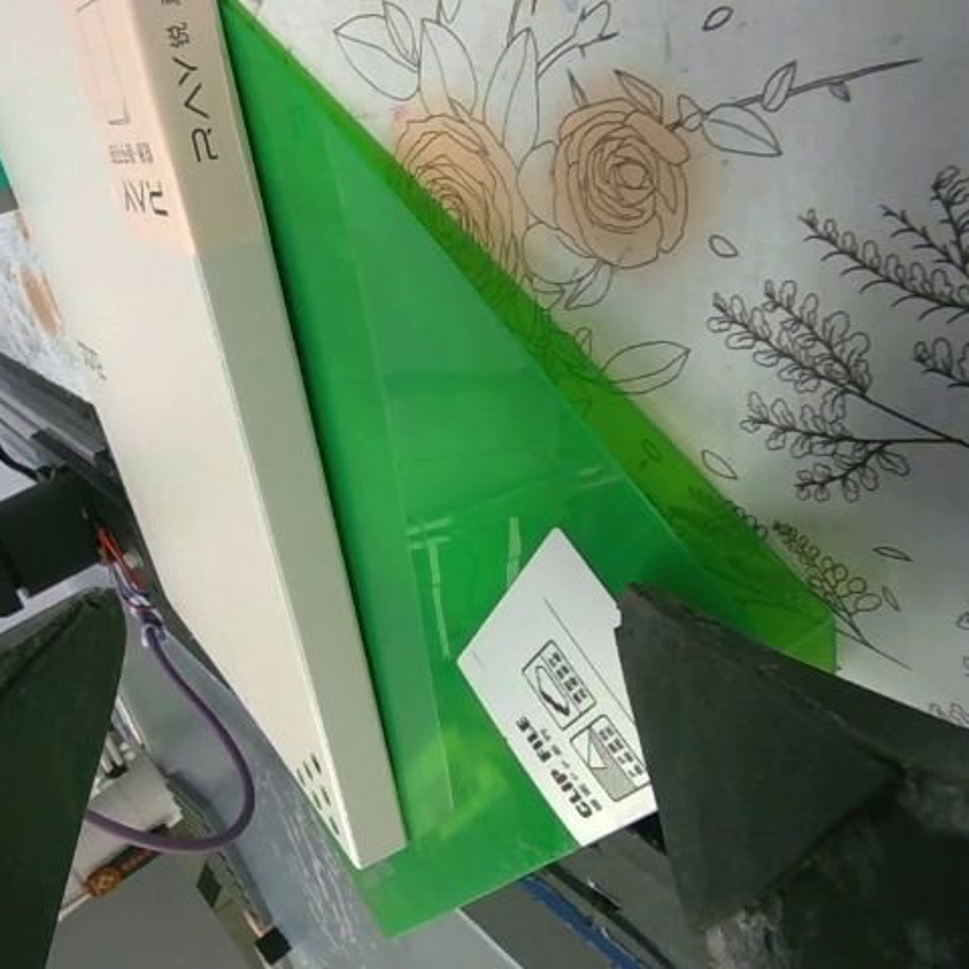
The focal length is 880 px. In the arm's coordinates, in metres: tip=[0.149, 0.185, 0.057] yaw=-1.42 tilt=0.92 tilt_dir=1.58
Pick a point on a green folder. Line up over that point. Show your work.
Green folder: at (487, 445)
Spot straight below the gripper: (546, 494)
Gap right in the image: about -0.018 m
Gap up in the image: about -0.001 m
Image right, in the arm's axes = (cos(yaw), sin(yaw)) = (cos(-1.42), sin(-1.42)) = (0.150, -0.989)
Image up, in the arm's axes = (-sin(yaw), cos(yaw)) = (0.989, 0.150)
Move = gap right * image right + gap up * image up = -0.018 * (0.150, -0.989) + (-0.001) * (0.989, 0.150) = (-0.004, 0.018) m
Target = tip + move = (0.149, 0.185) + (-0.004, 0.018) = (0.145, 0.203) m
Length of the move = sqrt((-0.004)^2 + 0.018^2) = 0.018 m
Lined up before moving (within 0.02 m)? 0.018 < 0.02, so yes
